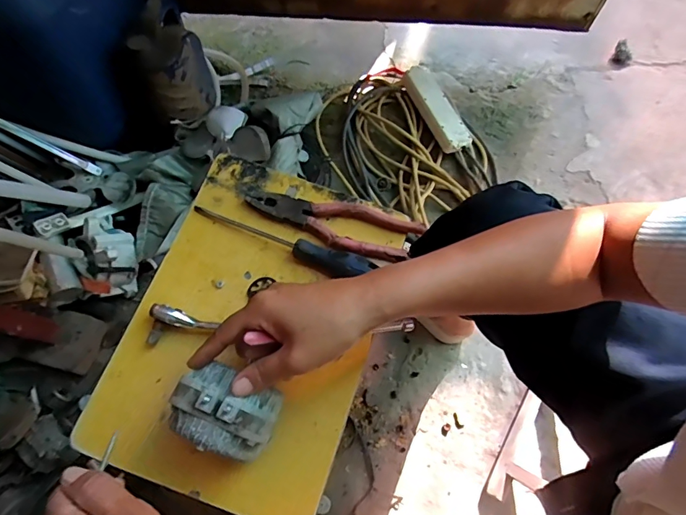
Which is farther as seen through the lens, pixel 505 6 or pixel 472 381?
pixel 505 6

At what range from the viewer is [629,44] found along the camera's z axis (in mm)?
1165

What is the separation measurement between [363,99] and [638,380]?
33.55 inches

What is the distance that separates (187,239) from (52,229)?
0.468m

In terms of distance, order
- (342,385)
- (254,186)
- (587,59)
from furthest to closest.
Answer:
(587,59), (254,186), (342,385)

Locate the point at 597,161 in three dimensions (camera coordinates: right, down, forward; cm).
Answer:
(59.8, -22.7, 102.1)

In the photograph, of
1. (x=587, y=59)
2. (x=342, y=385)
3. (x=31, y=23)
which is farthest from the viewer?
(x=587, y=59)

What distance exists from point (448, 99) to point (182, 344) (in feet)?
2.914

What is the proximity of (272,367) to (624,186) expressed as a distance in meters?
1.010

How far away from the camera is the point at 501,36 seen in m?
1.142

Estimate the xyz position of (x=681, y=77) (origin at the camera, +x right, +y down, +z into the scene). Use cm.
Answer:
(88.2, -46.9, 113.1)

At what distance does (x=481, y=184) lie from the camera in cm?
99.0

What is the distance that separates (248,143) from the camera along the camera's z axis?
2.860ft

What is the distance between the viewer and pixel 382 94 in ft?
3.456

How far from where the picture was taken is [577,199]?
3.264 feet

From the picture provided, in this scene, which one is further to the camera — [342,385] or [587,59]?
[587,59]

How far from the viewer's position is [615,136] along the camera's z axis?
1.065m

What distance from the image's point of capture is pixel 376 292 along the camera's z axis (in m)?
0.334

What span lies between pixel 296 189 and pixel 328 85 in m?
0.751

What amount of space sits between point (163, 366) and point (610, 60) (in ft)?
4.332

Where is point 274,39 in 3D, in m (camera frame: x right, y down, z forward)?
(-0.187, -0.597, 1.188)

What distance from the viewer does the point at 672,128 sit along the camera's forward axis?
1.063m
